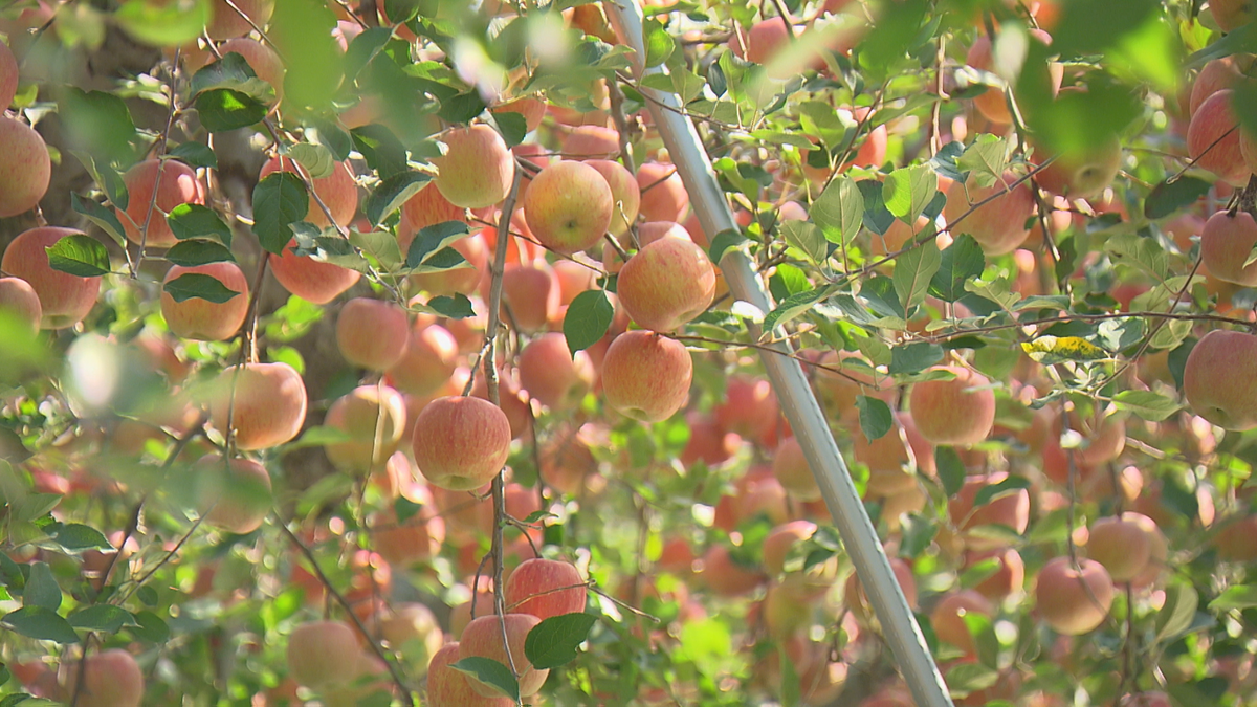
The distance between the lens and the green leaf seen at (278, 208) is 46.0 inches.
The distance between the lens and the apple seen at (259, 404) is 52.1 inches.
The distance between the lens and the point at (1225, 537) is 70.3 inches.
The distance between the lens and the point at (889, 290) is 46.5 inches.
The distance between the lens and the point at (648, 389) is 50.2 inches.
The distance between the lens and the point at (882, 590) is 49.6 inches.
